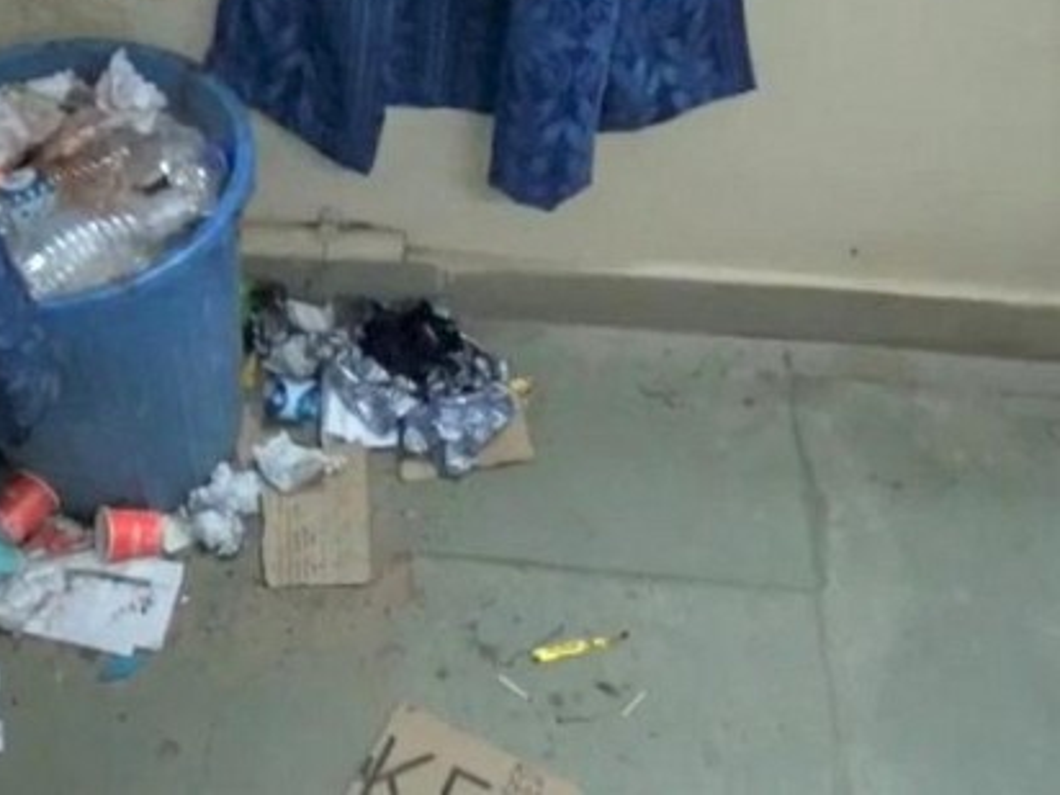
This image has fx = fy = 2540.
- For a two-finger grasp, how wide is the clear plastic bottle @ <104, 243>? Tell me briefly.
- Measured across, the clear plastic bottle @ <104, 243> comes to 6 centimeters.
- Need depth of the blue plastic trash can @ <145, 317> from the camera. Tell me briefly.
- In camera coordinates, the blue plastic trash can @ <145, 317> has a depth of 229 centimeters.
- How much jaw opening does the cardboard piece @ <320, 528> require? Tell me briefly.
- To fit around the cardboard piece @ <320, 528>, the fingers should spread 12 centimeters.
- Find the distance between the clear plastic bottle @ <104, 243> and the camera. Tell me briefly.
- Looking through the camera, the clear plastic bottle @ <104, 243> is about 233 centimeters away.
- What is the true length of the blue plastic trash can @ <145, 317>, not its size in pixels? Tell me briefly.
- The longest measurement of the blue plastic trash can @ <145, 317> is around 44 centimeters.
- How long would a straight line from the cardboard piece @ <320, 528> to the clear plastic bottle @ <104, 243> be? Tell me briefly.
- Going straight from the cardboard piece @ <320, 528> to the clear plastic bottle @ <104, 243> covers 39 centimeters.
